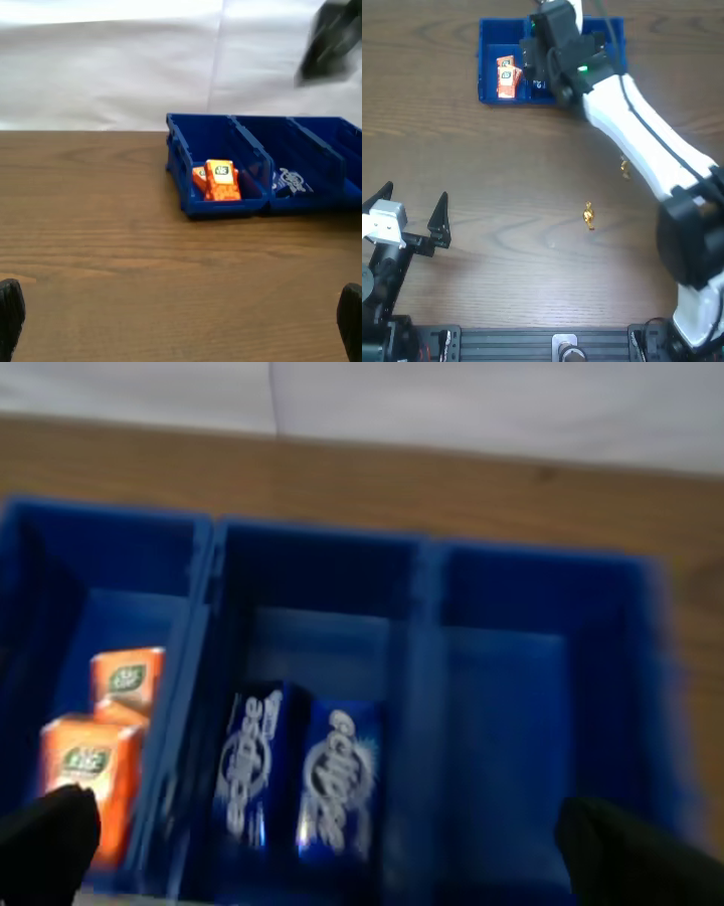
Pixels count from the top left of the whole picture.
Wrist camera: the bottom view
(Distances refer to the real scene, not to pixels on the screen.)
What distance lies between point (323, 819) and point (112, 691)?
0.127 metres

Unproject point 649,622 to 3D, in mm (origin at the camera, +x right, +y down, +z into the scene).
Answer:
(123, -5, 219)

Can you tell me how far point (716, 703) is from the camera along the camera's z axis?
296 millimetres

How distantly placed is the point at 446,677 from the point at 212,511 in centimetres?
18.6

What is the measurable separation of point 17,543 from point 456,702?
0.774 ft

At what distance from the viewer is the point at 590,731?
0.248 metres

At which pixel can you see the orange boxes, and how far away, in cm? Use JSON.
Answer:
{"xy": [93, 759], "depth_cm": 21.0}

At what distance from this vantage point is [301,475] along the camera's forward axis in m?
0.339

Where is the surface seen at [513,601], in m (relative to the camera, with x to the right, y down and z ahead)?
(0.079, -0.017, 0.265)

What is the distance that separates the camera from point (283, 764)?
9.16 inches

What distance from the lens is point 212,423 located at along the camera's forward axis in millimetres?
337

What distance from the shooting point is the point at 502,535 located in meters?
0.331

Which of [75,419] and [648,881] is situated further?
[75,419]

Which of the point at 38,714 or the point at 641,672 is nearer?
the point at 641,672

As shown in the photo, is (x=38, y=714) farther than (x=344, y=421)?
No

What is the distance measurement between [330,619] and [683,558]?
23.5 cm

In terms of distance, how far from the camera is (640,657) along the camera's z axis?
0.708 feet

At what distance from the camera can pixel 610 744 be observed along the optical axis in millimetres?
229
